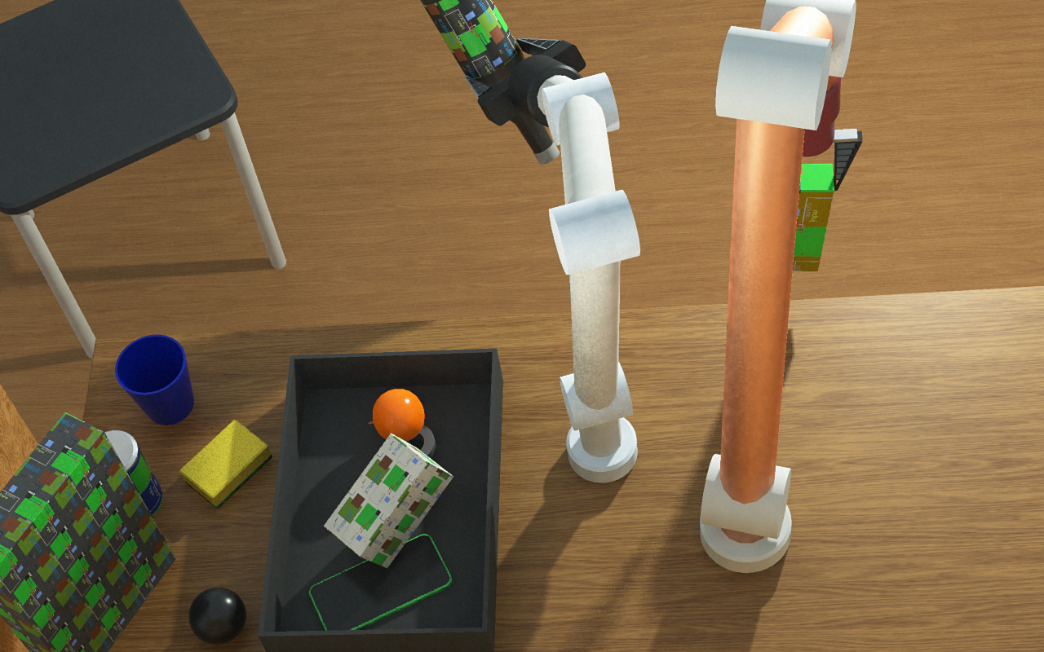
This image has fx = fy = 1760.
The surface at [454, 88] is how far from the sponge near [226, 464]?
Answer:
1.54 m
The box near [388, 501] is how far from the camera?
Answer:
2.03 m
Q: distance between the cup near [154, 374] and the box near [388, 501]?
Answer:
0.41 m
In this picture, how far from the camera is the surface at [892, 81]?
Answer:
3.44 m
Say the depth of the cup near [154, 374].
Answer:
2.26 m
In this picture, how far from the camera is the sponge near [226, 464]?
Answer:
2.17 m
